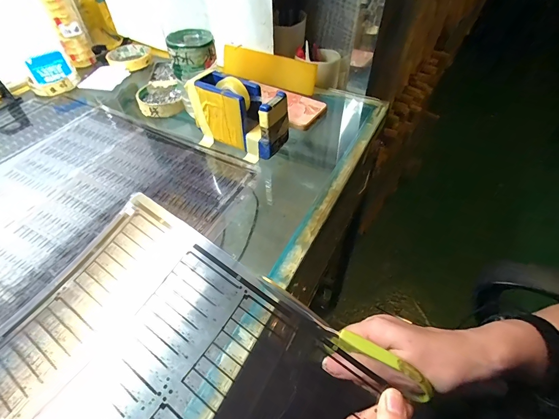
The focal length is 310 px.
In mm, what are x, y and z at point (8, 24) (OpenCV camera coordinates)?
(-486, -332, 557)

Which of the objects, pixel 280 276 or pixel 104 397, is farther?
pixel 280 276

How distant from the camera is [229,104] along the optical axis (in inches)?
15.43

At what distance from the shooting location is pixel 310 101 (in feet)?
1.671

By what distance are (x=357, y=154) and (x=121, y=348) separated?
1.203ft

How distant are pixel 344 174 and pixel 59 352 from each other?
0.348 m

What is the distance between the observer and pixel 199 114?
0.437 meters

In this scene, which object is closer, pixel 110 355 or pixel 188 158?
pixel 110 355

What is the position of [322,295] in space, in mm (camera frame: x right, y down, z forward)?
(156, 309, 1116)

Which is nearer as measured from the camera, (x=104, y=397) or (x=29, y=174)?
(x=104, y=397)

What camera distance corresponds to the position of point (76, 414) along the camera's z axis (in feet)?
0.760

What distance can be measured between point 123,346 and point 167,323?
38 mm

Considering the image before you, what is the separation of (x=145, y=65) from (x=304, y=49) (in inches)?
12.77

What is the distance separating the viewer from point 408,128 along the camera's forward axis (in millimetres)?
1158

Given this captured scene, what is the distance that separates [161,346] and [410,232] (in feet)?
4.443

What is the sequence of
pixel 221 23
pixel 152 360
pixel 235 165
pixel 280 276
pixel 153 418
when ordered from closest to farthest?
pixel 153 418 → pixel 152 360 → pixel 280 276 → pixel 235 165 → pixel 221 23

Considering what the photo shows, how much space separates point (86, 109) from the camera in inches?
20.67

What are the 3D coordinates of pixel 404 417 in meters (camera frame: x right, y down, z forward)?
(0.089, 0.148, 0.221)

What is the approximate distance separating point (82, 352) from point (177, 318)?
80 mm

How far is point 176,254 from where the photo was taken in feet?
0.970

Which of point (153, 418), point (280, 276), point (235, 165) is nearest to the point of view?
point (153, 418)

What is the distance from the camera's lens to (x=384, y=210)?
1383 millimetres

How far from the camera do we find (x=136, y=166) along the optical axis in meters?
0.424
